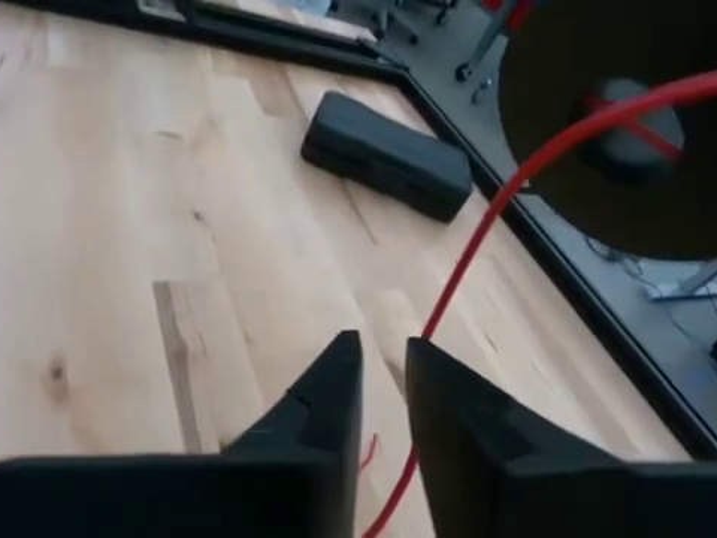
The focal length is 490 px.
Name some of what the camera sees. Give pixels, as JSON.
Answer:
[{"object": "red cord", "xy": [487, 224]}]

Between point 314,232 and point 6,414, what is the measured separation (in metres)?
0.226

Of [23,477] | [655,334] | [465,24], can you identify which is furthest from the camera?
[465,24]

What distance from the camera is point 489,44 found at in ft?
10.314

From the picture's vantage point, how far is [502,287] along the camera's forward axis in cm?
42.5

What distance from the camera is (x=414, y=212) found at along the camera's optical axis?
1.471 feet

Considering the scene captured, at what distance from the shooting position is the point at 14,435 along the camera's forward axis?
0.196 m

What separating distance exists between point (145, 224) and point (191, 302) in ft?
0.219

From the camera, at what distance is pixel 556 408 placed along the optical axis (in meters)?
0.347

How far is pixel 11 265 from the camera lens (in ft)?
0.811

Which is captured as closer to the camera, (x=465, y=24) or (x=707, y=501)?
(x=707, y=501)

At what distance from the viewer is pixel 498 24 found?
9.985ft

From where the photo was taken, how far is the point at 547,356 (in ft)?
1.261

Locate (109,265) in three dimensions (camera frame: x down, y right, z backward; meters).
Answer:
(-0.002, -0.144, -0.273)

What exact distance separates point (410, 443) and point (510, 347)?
135mm

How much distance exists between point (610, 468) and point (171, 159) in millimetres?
372

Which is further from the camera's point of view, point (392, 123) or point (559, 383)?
point (392, 123)

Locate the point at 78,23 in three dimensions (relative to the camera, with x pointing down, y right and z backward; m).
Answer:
(-0.228, -0.260, -0.436)
